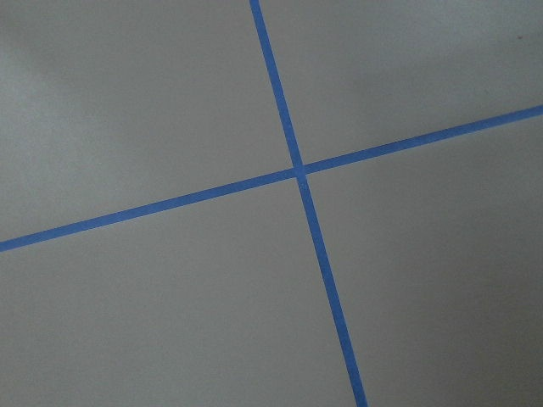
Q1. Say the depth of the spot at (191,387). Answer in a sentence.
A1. Seen from the camera, the spot at (191,387) lies at a depth of 14.8 in.

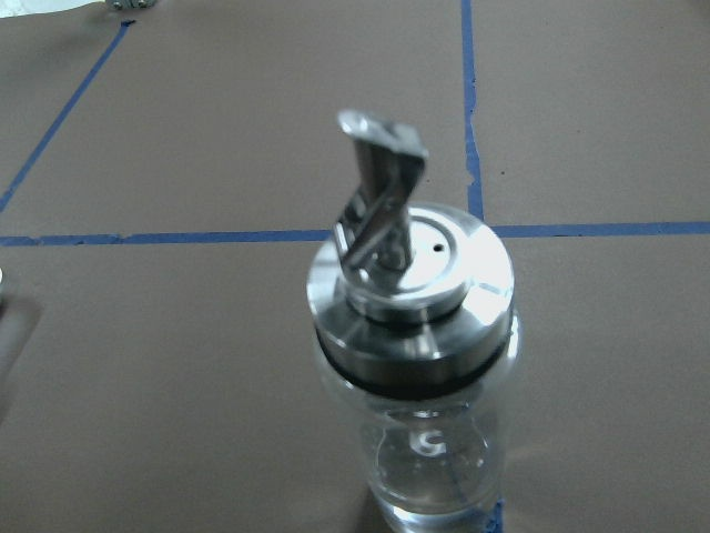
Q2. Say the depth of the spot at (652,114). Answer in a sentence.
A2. Seen from the camera, the spot at (652,114) lies at a depth of 15.6 in.

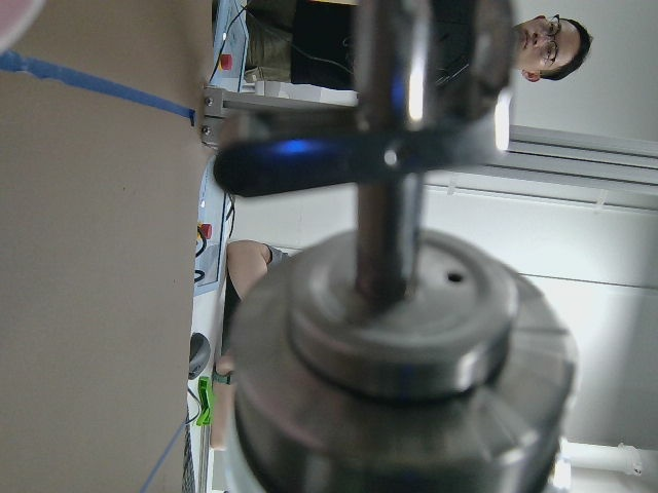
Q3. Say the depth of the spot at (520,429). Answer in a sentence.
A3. Seen from the camera, the spot at (520,429) lies at a depth of 4.3 in.

